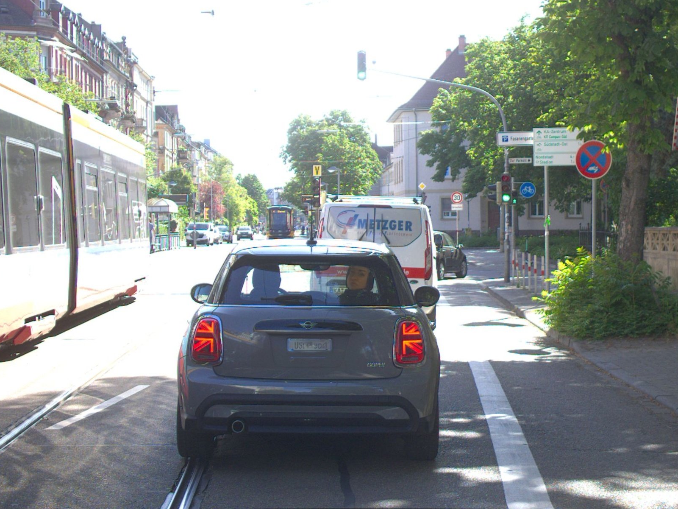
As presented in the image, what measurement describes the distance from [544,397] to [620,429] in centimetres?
212

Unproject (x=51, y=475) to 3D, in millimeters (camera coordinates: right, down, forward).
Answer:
(-1752, 1340, 8890)

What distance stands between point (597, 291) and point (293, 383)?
12.8m

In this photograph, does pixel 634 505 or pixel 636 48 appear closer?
pixel 634 505

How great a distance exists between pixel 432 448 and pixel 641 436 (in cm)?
267

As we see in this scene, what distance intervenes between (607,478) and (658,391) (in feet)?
16.9

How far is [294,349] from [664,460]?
9.56 feet

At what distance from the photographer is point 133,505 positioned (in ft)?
26.5

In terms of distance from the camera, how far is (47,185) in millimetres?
17738

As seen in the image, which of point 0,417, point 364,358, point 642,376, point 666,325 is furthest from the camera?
point 666,325

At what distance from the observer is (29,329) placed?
16.3 meters

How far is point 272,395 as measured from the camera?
882 centimetres

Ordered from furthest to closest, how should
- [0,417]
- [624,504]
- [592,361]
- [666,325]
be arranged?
1. [666,325]
2. [592,361]
3. [0,417]
4. [624,504]

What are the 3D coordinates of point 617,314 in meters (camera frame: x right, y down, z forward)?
(3.85, 0.83, 20.05)

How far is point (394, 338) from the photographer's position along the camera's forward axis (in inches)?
352

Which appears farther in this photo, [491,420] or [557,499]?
[491,420]

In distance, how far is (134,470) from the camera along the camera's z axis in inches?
358

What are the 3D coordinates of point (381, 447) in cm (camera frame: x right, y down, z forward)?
(28, 128, 972)

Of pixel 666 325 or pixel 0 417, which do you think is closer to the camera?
pixel 0 417

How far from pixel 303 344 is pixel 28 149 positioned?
27.2 ft

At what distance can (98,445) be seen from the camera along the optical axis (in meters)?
10.2

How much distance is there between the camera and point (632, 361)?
693 inches

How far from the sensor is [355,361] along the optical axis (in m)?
9.01
